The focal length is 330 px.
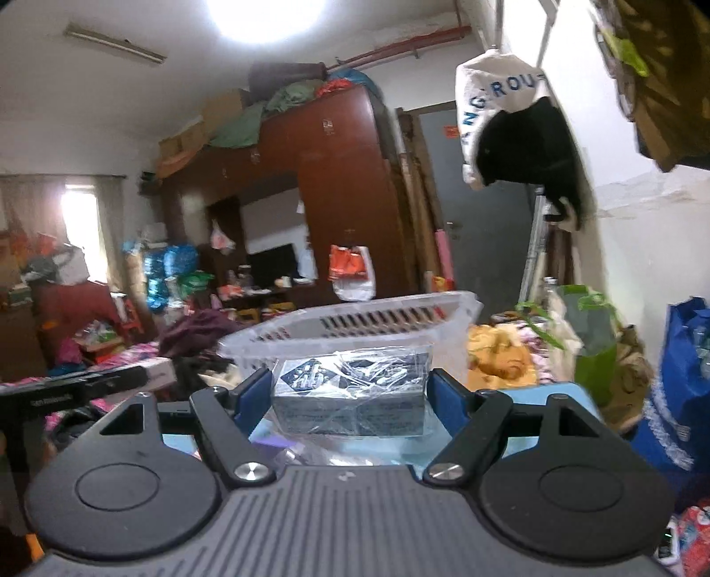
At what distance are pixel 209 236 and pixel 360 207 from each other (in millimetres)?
1693

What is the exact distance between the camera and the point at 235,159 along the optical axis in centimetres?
289.3

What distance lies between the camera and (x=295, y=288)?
9.583 feet

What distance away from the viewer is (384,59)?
2642 mm

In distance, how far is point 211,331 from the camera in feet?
4.90

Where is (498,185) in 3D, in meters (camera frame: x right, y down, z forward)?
(1.190, -0.904, 2.418)

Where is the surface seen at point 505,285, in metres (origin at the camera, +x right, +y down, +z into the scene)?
(1.259, -0.090, 2.531)

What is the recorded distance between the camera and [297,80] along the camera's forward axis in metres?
2.59

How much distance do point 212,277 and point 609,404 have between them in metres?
3.37

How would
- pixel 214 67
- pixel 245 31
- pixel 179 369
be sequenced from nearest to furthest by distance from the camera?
pixel 179 369 < pixel 245 31 < pixel 214 67

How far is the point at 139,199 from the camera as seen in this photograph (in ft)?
11.28

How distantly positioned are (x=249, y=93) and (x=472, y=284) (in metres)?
2.87

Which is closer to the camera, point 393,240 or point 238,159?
point 393,240

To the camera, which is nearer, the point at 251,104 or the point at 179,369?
the point at 179,369

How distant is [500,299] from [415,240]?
87.5 centimetres

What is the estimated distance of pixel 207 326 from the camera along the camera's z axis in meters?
1.50

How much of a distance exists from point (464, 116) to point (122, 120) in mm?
3932

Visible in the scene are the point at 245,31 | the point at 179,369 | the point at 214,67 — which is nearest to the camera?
the point at 179,369

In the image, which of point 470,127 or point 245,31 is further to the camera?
point 245,31

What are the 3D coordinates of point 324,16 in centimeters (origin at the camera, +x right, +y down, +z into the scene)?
(-25.2, -253.1, 219.3)

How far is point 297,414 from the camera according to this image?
0.13 m

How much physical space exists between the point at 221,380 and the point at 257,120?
2.54m

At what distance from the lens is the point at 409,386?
0.395 feet
